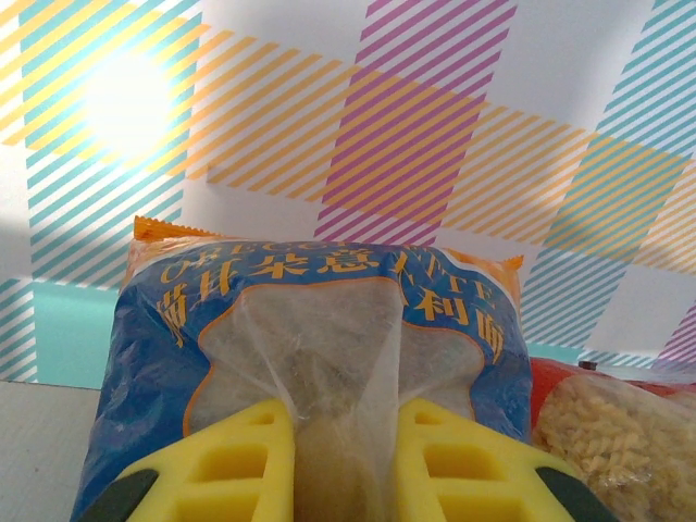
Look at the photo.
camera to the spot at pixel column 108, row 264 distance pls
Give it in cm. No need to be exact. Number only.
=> 28
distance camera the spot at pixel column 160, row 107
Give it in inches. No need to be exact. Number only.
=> 10
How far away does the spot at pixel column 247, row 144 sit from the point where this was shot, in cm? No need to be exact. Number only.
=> 26
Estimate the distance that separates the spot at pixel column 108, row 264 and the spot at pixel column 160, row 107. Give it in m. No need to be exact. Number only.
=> 0.11
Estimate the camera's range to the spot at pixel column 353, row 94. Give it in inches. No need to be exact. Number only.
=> 10
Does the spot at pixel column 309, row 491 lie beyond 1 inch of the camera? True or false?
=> True
